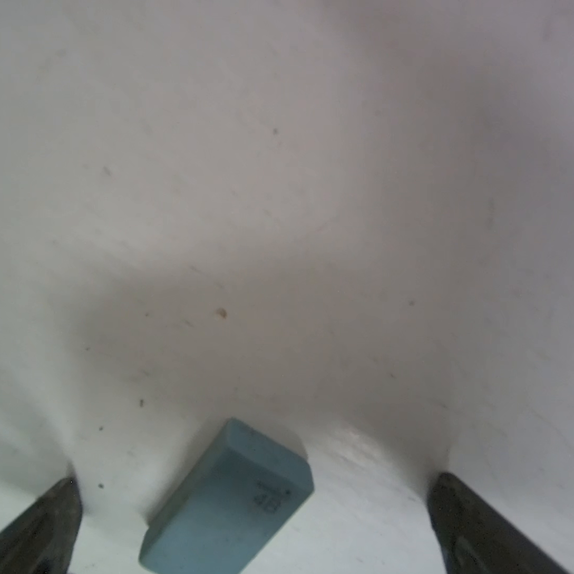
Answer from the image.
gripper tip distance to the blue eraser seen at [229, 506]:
14 millimetres.
